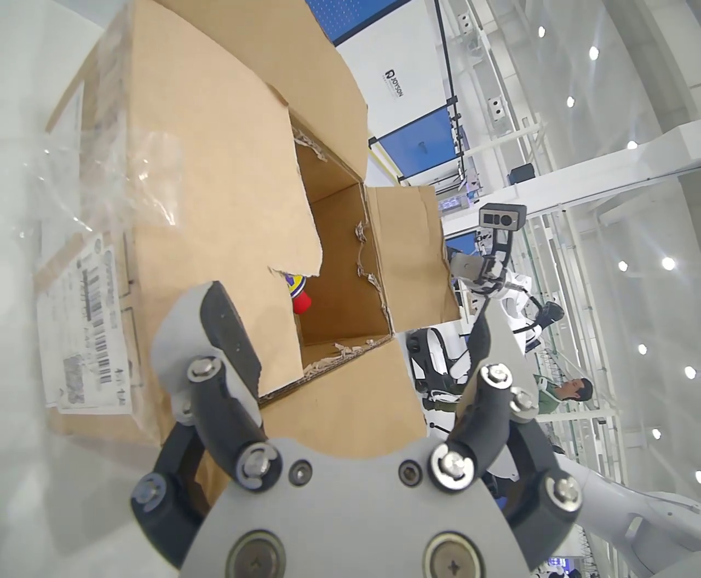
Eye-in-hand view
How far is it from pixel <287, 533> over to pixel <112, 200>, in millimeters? ~145 millimeters
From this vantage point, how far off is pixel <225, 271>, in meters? ~0.136 meters
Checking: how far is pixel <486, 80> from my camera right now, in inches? ~201.1 inches
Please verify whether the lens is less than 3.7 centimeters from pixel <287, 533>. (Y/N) N
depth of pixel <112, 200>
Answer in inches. ~4.4 inches
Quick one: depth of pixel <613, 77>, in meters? ~3.778 meters
